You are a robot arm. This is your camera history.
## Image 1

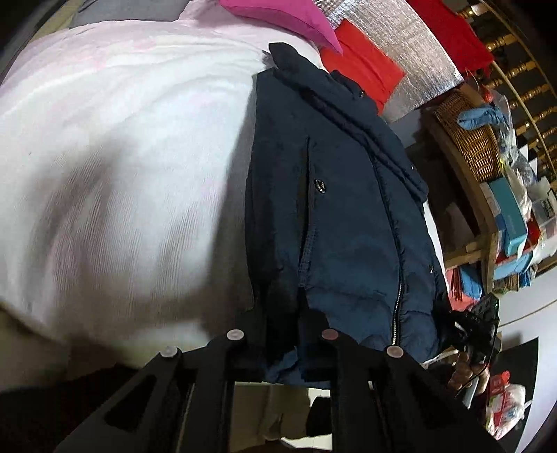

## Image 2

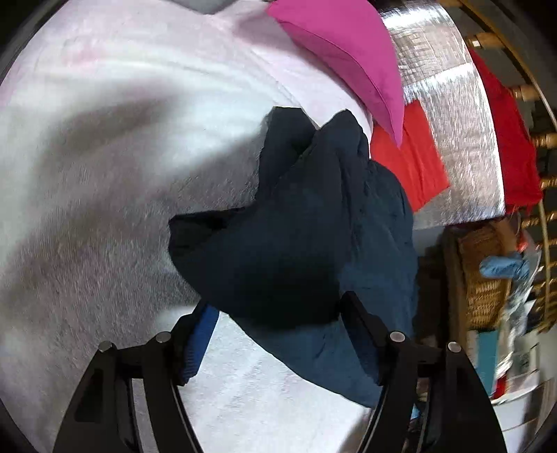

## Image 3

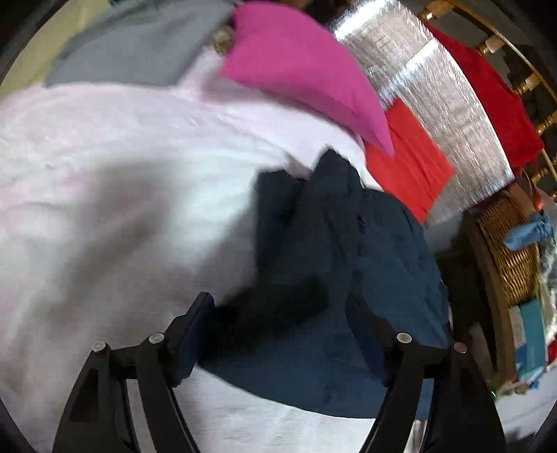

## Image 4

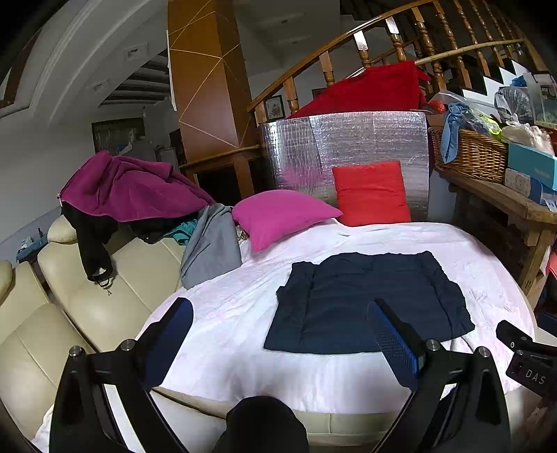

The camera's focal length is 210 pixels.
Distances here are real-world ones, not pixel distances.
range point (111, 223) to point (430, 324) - 105.3 centimetres.
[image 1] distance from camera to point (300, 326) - 8.7 centimetres.
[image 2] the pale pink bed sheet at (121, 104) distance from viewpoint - 10.5 centimetres.
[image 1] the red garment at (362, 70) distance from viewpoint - 68.0 centimetres.
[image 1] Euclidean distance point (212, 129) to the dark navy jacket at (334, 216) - 14.8 centimetres.
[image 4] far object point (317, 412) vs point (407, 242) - Point (407, 242).
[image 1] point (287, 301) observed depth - 11.8 centimetres.
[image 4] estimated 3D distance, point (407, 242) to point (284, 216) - 55.3 centimetres.
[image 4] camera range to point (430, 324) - 39.3 centimetres.
